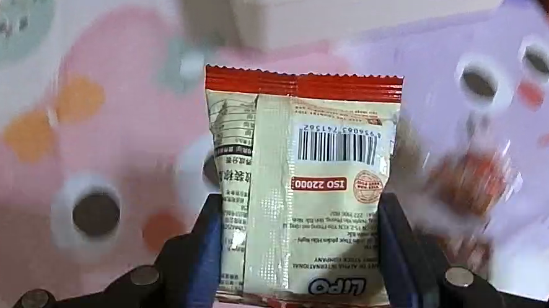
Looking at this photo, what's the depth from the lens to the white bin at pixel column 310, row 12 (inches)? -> ~11.6 inches
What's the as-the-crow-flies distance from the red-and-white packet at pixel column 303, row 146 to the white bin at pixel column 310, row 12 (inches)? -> ~7.8 inches
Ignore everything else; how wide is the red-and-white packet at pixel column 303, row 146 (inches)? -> ~1.9 inches
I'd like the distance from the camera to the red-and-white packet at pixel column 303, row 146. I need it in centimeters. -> ~11.8 centimeters
